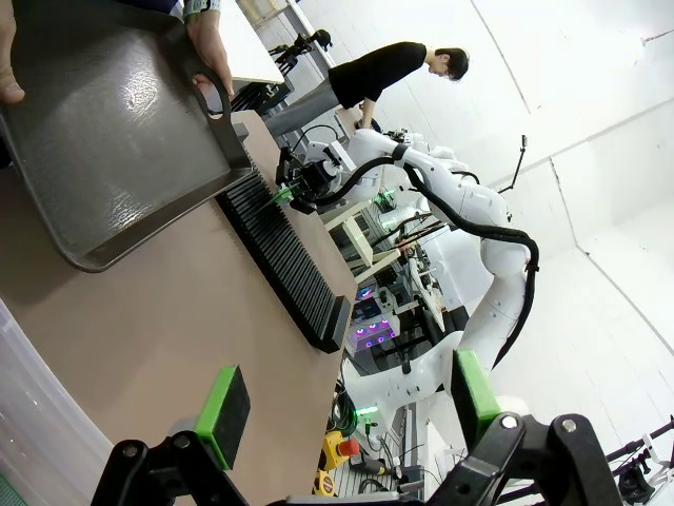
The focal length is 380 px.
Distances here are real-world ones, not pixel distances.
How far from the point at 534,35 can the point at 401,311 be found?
3354 millimetres

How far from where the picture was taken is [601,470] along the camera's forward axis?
6.7 centimetres

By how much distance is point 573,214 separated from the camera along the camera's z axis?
418.9 centimetres

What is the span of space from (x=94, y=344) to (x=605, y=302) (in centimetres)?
426.1

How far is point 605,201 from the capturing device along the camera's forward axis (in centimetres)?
403.0

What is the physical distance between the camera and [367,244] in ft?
7.327

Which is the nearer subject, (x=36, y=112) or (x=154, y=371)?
(x=36, y=112)

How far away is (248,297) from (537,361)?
347.6 cm

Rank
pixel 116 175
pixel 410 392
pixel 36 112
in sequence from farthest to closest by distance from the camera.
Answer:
pixel 410 392 > pixel 116 175 > pixel 36 112

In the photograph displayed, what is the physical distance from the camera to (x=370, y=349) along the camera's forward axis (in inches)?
132.77

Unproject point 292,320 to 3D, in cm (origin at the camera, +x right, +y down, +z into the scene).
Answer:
(-8.3, 11.7, 70.9)

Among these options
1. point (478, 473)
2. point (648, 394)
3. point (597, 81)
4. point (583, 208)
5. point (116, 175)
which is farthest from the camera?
point (583, 208)

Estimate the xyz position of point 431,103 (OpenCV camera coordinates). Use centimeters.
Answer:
(103.7, -169.5, 386.4)

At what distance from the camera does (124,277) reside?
394 millimetres

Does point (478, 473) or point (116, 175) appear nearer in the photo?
point (478, 473)

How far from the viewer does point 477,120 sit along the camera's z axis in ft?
12.720

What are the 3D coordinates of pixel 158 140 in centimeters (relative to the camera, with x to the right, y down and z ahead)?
(-22.2, -14.7, 42.6)

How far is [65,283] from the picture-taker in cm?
31.5

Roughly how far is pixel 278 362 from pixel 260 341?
0.052 metres

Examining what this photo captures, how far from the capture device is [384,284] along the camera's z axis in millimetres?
2895

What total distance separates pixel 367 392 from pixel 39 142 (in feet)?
3.112

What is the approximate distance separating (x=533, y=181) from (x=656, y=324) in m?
2.220
